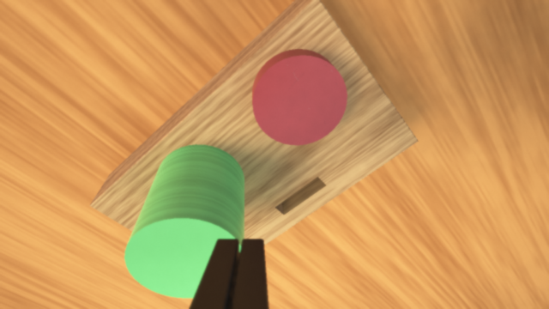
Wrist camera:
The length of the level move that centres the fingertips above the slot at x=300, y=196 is 49 mm.
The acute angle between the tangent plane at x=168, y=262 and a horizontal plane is 0 deg.
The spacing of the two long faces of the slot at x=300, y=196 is 9 mm.
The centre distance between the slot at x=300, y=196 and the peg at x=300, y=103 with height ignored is 63 mm.
